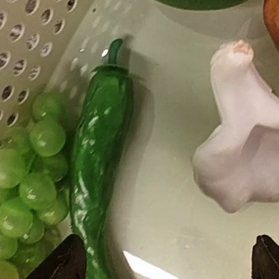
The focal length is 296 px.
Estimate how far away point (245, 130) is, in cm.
12.9
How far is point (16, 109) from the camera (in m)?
0.151
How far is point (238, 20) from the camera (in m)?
0.171
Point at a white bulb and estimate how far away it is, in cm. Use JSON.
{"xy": [263, 144], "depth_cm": 14.0}
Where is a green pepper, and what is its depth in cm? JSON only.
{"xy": [99, 162], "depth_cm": 14.2}
